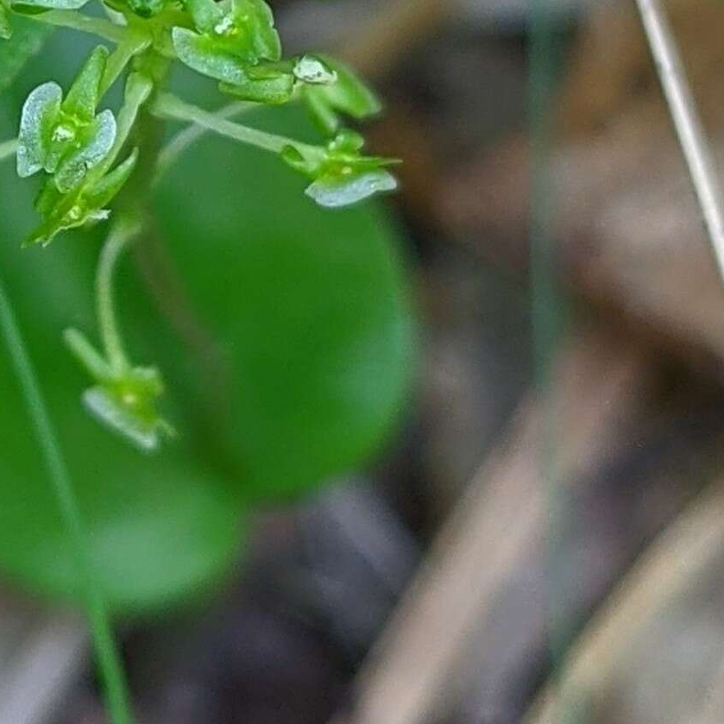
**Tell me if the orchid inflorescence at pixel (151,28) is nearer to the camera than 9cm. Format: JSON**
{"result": false}

